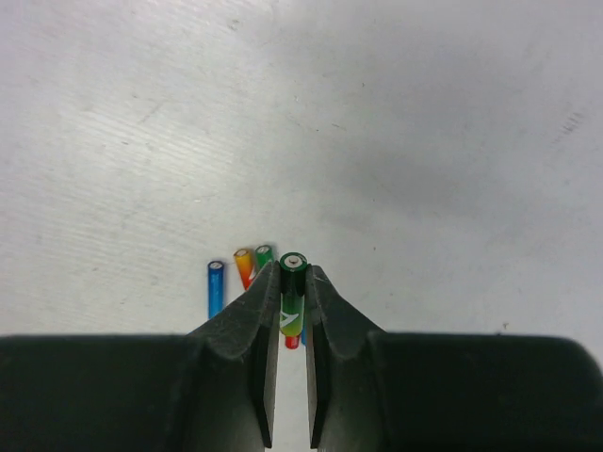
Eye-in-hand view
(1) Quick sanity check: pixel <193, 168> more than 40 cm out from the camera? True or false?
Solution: False.
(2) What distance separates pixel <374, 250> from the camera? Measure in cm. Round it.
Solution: 23 cm, roughly.
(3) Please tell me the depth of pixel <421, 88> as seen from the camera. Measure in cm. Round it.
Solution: Estimated at 19 cm.
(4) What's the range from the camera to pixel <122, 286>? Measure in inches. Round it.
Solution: Somewhere near 9 in.
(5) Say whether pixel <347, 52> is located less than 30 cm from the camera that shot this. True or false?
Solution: True.
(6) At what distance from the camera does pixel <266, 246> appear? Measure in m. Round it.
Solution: Maybe 0.22 m.
